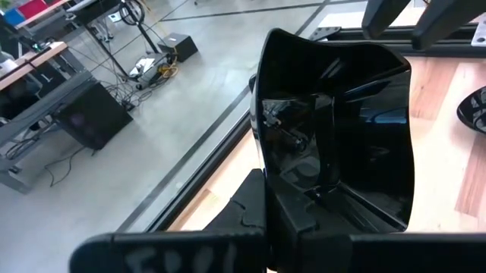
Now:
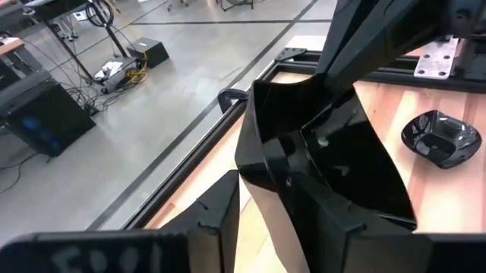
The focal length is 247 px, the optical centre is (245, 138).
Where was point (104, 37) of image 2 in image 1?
[137, 35]
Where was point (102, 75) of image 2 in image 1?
[136, 72]
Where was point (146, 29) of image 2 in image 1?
[175, 25]
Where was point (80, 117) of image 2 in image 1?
[119, 113]
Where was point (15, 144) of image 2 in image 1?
[65, 139]
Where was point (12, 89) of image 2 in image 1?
[60, 90]
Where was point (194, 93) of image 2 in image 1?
[223, 84]
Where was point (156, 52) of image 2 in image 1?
[185, 46]
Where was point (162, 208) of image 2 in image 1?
[197, 195]
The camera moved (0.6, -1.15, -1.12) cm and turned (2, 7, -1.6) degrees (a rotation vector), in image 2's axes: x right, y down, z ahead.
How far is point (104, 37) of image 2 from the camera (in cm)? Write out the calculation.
Match in image 1: (137, 35)
Lens distortion: small
With the camera's turn undone = (137, 35) rotated by (-2, -7, 1.6) degrees = (104, 35)
Disparity in y = 35 - 37 = -2 px, too small to triangulate
Estimated depth ≈ 418.4 cm
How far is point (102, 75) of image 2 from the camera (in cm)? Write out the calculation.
Match in image 1: (136, 72)
Lens distortion: small
With the camera's turn undone = (136, 72) rotated by (-2, -7, 1.6) degrees = (101, 74)
Disparity in x = 101 - 102 = -1 px, too small to triangulate
Estimated depth ≈ 291.5 cm
